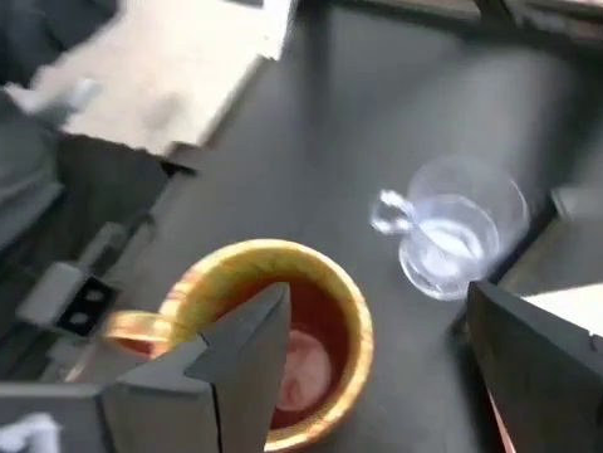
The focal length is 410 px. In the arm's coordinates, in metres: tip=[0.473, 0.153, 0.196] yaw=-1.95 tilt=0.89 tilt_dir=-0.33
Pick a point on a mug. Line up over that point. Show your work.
Mug: pixel (256, 263)
Where the gripper would land: (374, 366)
Error right in the picture ≈ -0.059 m
Error up in the picture ≈ 0.054 m
Picture right, in the arm's axes = (cos(yaw), sin(yaw)) = (cos(-1.95), sin(-1.95)) = (-0.370, -0.929)
Picture up, in the arm's axes = (-sin(yaw), cos(yaw)) = (0.929, -0.370)
Move = error right · picture right + error up · picture up = -0.059 · (-0.370, -0.929) + 0.054 · (0.929, -0.370) = (0.072, 0.035) m
Goal = tip + move = (0.473, 0.153) + (0.072, 0.035) = (0.545, 0.188) m
Distance to move = √(0.072² + 0.035²) = 0.080 m
Lined up before the move (within 0.02 m)? 0.080 ≥ 0.02, so no
